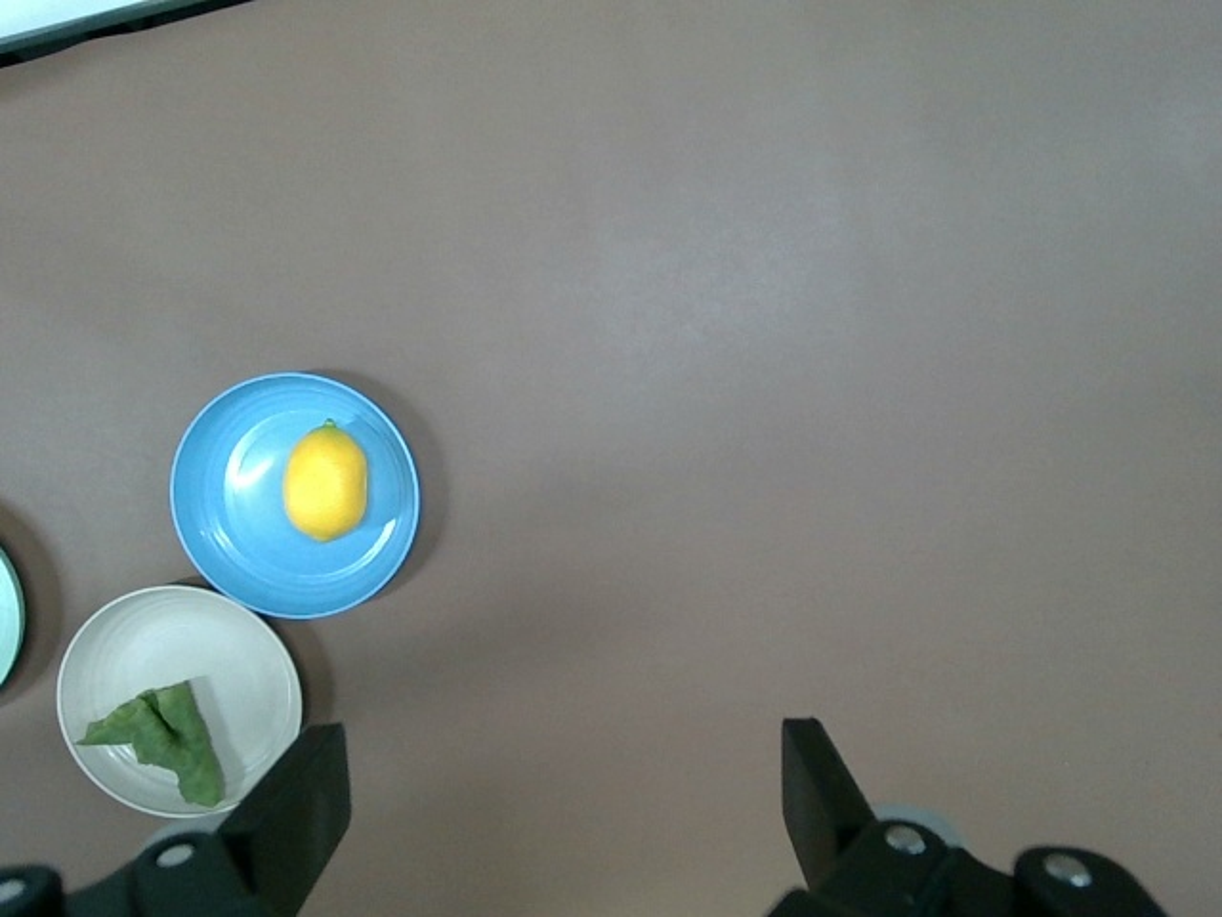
Question: At the same range, which of the lemon or the blue plate seen at <239, 535> would return fewer points to a depth camera?
Options: the lemon | the blue plate
Answer: the lemon

Question: The blue plate seen at <239, 535> is bigger than the lemon in real life: true or false?
Options: false | true
Answer: true

